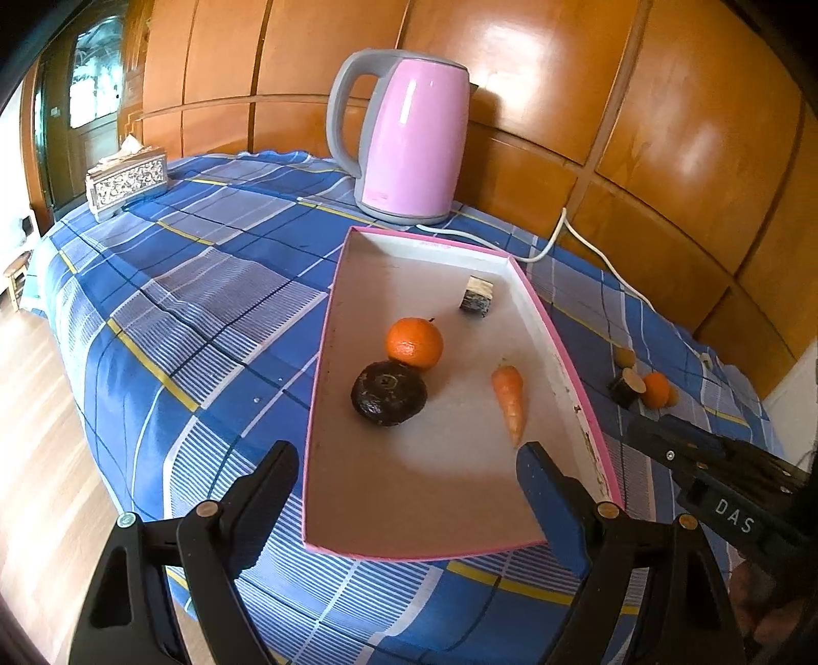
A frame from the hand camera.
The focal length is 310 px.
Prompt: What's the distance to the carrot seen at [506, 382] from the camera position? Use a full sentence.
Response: The estimated depth of the carrot seen at [506, 382] from the camera is 21.4 centimetres.

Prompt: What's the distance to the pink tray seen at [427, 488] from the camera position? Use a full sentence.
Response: The estimated depth of the pink tray seen at [427, 488] from the camera is 16.8 centimetres.

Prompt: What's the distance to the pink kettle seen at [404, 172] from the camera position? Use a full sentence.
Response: The estimated depth of the pink kettle seen at [404, 172] from the camera is 34.7 centimetres.

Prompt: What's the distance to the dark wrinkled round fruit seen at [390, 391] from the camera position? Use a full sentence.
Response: The estimated depth of the dark wrinkled round fruit seen at [390, 391] from the camera is 18.1 centimetres.

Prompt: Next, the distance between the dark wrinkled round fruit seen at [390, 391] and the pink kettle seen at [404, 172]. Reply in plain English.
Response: Straight-line distance, the dark wrinkled round fruit seen at [390, 391] to the pink kettle seen at [404, 172]: 30.1 centimetres.

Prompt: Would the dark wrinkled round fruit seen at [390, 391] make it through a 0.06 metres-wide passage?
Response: Yes

